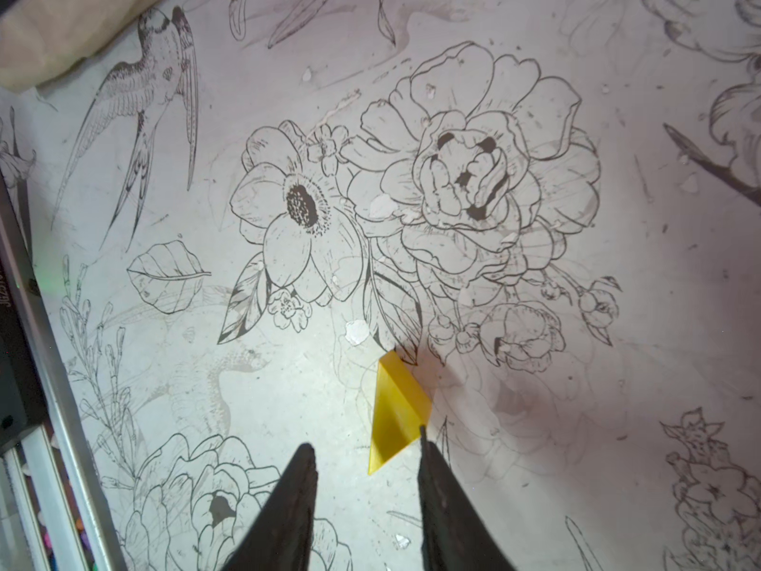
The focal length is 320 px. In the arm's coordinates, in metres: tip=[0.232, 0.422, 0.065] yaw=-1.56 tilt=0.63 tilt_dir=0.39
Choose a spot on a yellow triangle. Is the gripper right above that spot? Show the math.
Yellow triangle: at (398, 413)
Spot straight below the gripper: (383, 435)
Gap right in the image ~ 0.005 m
Gap up in the image ~ 0.008 m
Image right, in the arm's axes = (cos(yaw), sin(yaw)) = (cos(-1.56), sin(-1.56)) = (0.011, -1.000)
Image up, in the arm's axes = (-sin(yaw), cos(yaw)) = (1.000, 0.011)
Move = gap right * image right + gap up * image up = 0.005 * (0.011, -1.000) + 0.008 * (1.000, 0.011) = (0.008, -0.005) m
Target = tip + move = (0.232, 0.422) + (0.008, -0.005) = (0.240, 0.417) m
Length of the move = sqrt(0.008**2 + (-0.005)**2) = 0.009 m
Lined up (within 0.02 m)? 0.009 < 0.02, so yes
